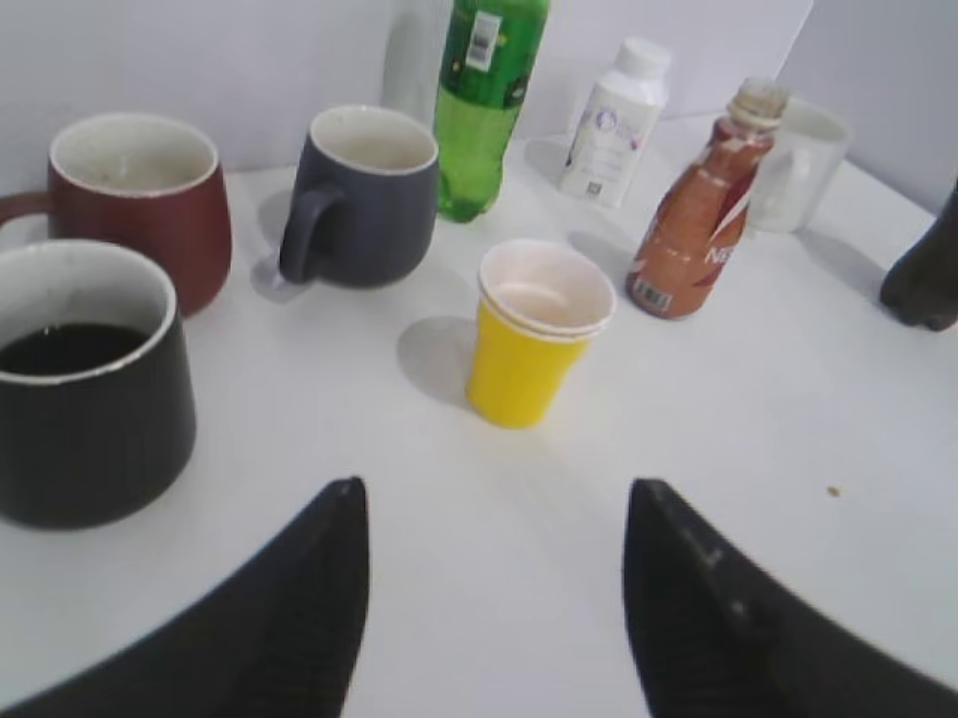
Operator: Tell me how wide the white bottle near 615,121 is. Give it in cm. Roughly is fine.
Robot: Around 5 centimeters, I'd say.
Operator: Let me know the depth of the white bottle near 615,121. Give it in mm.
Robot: Its depth is about 562 millimeters.
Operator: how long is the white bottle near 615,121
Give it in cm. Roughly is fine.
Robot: I make the white bottle near 615,121 about 12 centimeters.
